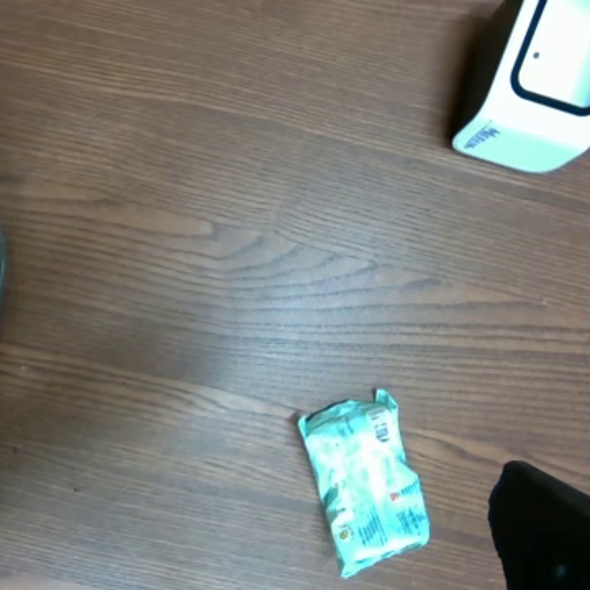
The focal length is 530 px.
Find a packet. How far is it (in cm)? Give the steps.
Position in the image: (367, 482)
Endpoints: (344, 402), (388, 556)
Size in pixels = √((388 - 344)² + (556 - 402)²) = 160 px
Real size ≈ 11.3 cm
Distance from the camera = focal length × real size / size in pixels = 530 × 11.3 / 160 = 37.4 cm
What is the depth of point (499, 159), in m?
0.423
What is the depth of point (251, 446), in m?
0.406
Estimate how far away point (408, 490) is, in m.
0.386
